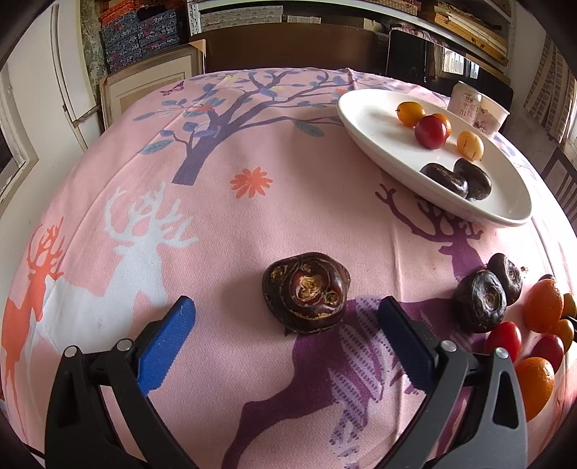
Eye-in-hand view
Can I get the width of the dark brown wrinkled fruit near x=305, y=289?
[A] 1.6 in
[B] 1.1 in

[A] 1.6 in

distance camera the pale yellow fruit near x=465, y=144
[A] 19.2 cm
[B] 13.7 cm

[A] 19.2 cm

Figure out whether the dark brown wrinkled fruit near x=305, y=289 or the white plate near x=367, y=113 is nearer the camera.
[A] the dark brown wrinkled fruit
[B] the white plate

[A] the dark brown wrinkled fruit

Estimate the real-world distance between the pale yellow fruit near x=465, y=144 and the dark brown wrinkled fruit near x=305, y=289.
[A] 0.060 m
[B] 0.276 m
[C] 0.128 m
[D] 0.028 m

[B] 0.276 m

